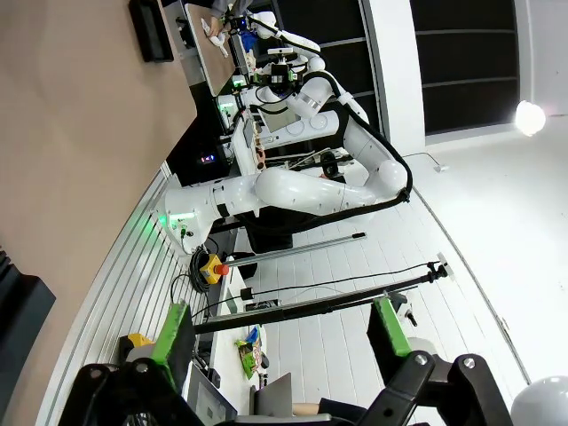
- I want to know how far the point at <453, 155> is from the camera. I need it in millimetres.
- About 4394 millimetres.
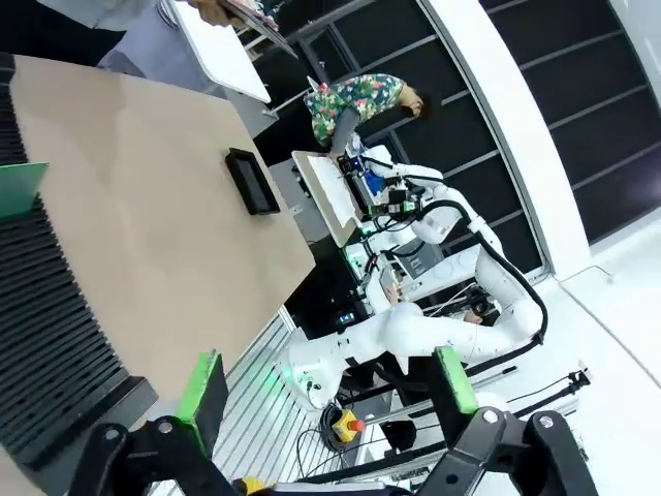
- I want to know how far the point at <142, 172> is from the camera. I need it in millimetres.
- About 567 millimetres.
